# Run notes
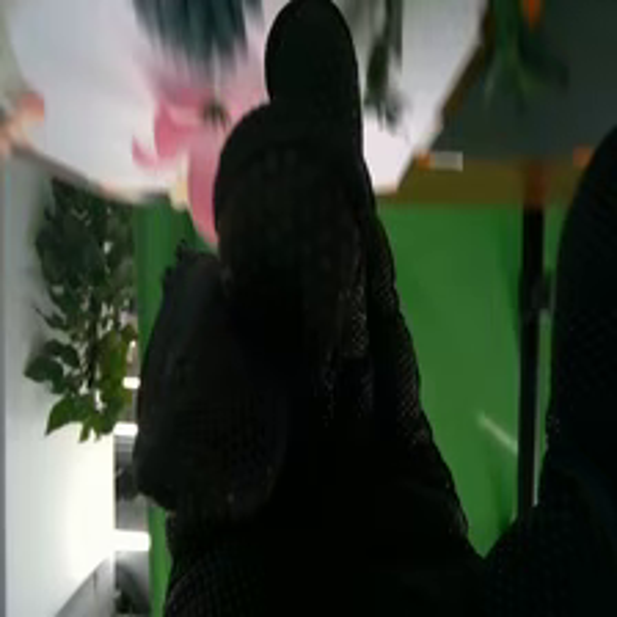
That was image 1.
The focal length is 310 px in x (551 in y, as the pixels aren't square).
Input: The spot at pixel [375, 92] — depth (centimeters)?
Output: Roughly 15.0 cm
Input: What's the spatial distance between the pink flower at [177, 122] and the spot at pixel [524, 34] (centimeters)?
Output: Roughly 15.9 cm
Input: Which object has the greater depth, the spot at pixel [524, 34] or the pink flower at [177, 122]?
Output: The pink flower at [177, 122]
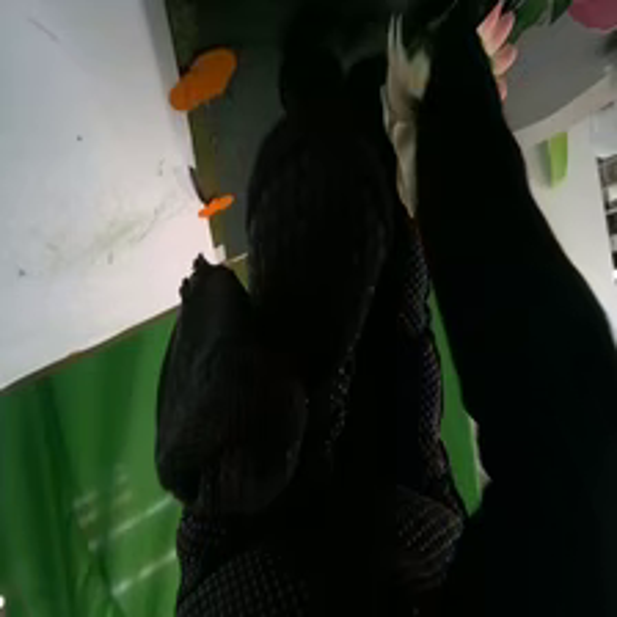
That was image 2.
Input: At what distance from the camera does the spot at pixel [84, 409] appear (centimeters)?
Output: Roughly 102.8 cm
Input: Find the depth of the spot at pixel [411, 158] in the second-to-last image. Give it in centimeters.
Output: Roughly 21.8 cm
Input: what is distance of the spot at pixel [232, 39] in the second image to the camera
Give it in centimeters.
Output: Roughly 8.9 cm
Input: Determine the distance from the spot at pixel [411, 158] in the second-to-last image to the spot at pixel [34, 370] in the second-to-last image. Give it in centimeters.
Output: Roughly 317.1 cm
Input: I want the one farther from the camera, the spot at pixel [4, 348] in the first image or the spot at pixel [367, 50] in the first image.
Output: The spot at pixel [4, 348] in the first image
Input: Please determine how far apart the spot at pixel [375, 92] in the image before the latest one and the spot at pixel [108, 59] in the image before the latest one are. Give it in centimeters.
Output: Roughly 12.1 cm
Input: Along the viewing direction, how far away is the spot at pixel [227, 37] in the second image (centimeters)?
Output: Roughly 8.8 cm
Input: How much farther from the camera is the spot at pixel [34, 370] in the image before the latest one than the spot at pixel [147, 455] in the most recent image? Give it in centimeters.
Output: 136.4 cm
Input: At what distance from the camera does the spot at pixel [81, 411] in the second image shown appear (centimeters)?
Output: Roughly 102.5 cm
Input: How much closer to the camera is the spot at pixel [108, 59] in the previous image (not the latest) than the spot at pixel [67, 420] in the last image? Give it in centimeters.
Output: 87.9 cm
